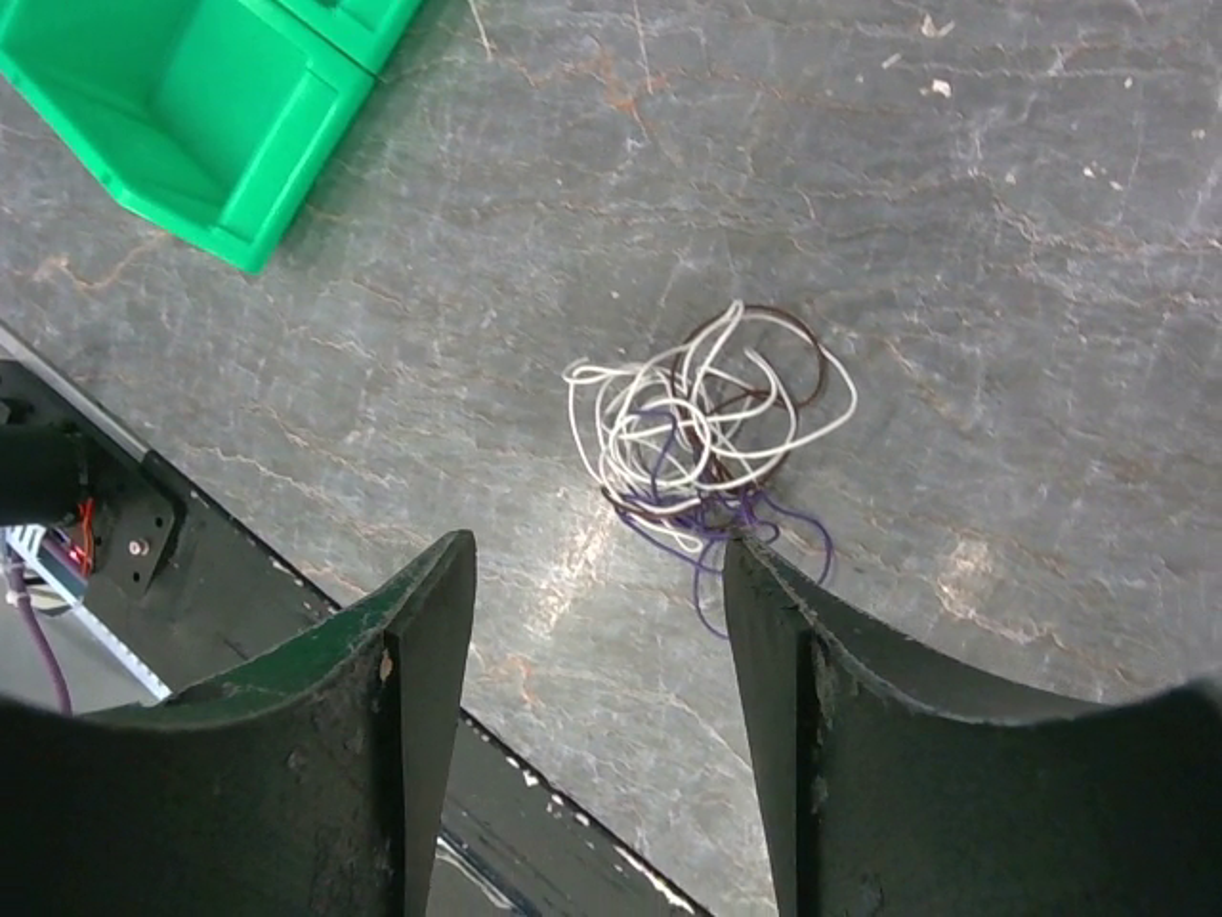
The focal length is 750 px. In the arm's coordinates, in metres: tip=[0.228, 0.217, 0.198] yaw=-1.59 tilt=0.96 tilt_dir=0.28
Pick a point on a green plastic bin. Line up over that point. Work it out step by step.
Green plastic bin: at (205, 109)
Going straight down, the gripper lands at: (764, 509)
Error right in the image ≈ -0.322 m
Error up in the image ≈ 0.231 m
Image right, in the arm's axes = (cos(yaw), sin(yaw)) = (cos(-1.59), sin(-1.59)) = (-0.019, -1.000)
Image up, in the arm's axes = (-sin(yaw), cos(yaw)) = (1.000, -0.019)
Move = error right × image right + error up × image up = -0.322 × (-0.019, -1.000) + 0.231 × (1.000, -0.019) = (0.237, 0.318) m
Goal = tip + move = (0.228, 0.217) + (0.237, 0.318) = (0.465, 0.535) m
Distance to move = √(0.237² + 0.318²) = 0.397 m
Lined up before moving (within 0.02 m)? 0.397 ≥ 0.02, so no
